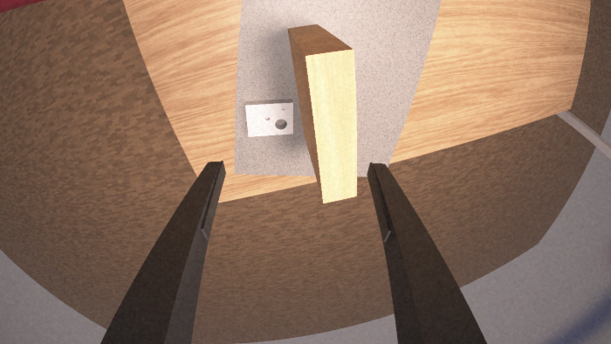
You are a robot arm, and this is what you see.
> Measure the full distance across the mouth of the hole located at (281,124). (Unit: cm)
2.2
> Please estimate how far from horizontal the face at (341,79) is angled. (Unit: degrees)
0
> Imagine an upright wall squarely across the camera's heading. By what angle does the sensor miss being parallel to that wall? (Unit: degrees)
49
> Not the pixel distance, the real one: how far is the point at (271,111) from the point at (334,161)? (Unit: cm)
17.8
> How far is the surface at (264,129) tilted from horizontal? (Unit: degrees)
0
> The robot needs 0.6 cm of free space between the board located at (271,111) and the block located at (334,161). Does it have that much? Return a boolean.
True
